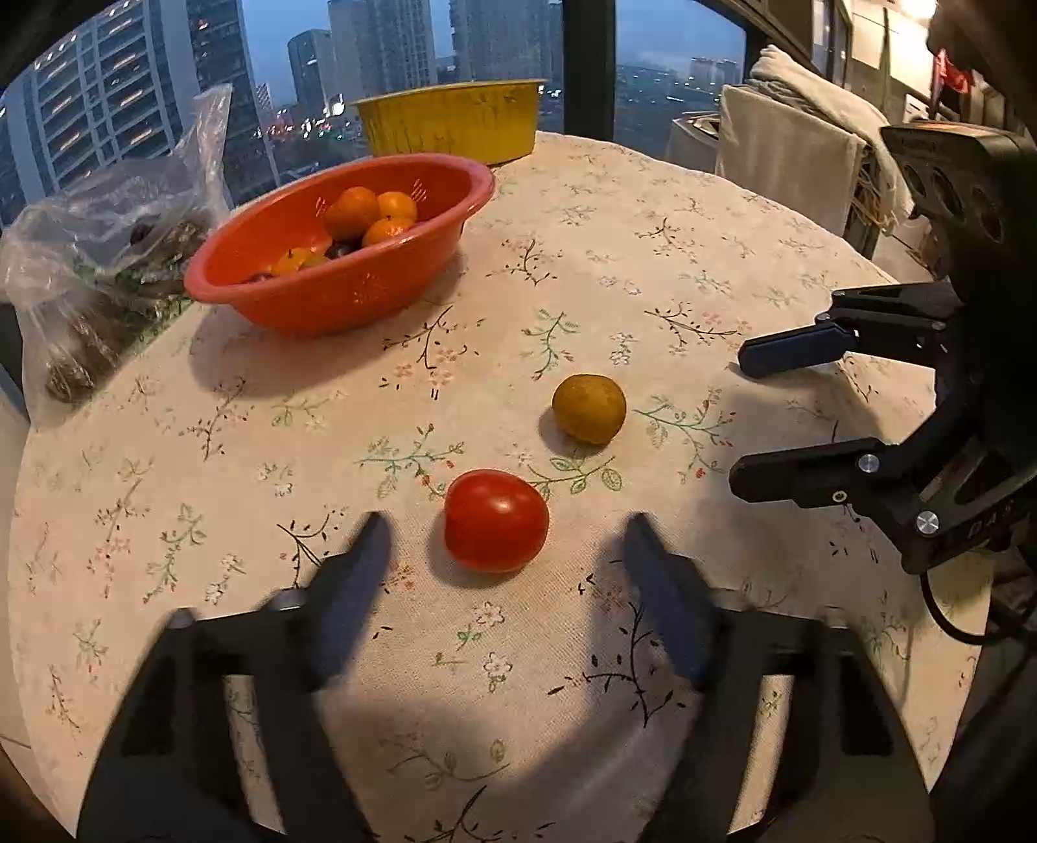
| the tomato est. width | 3.1 cm. |
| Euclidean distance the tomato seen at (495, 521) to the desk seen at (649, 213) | 29.7 cm. |
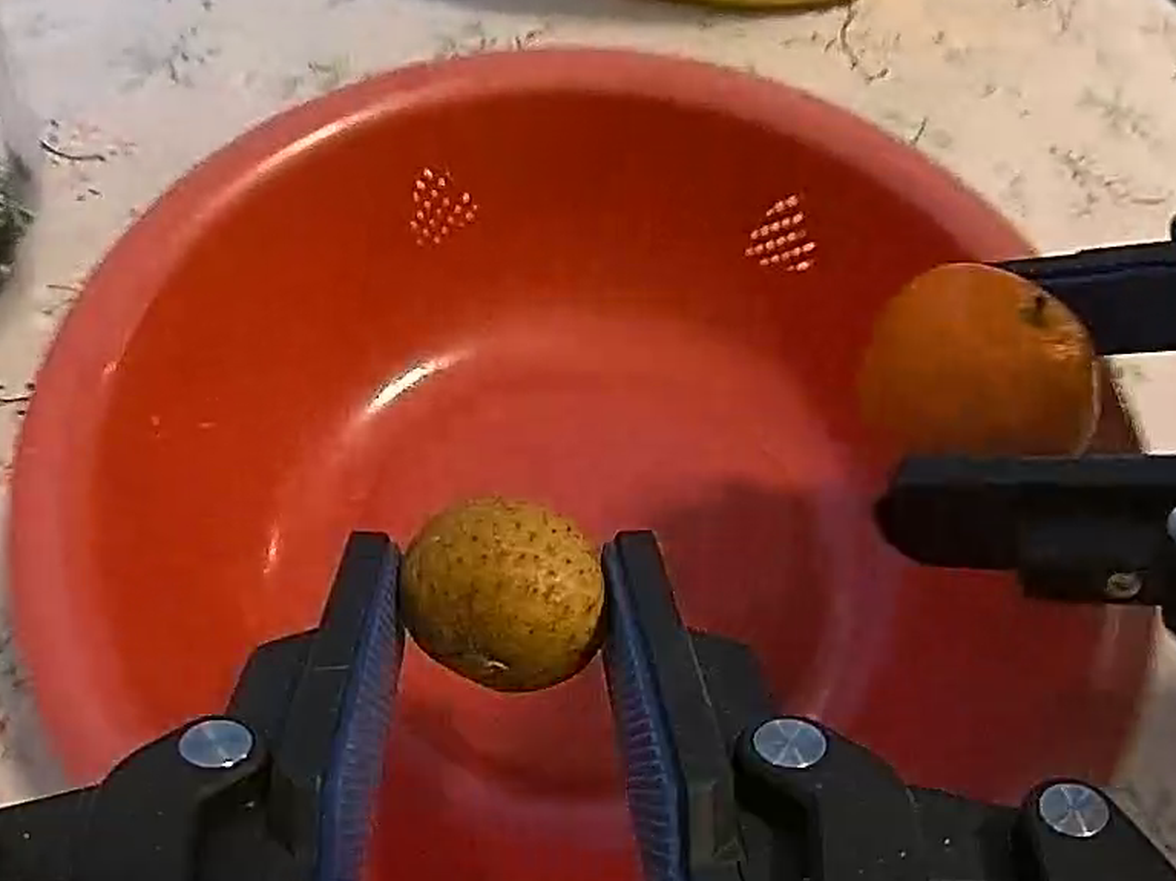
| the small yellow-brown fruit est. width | 2.5 cm. |
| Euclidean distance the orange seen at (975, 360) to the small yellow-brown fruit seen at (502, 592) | 7.9 cm. |
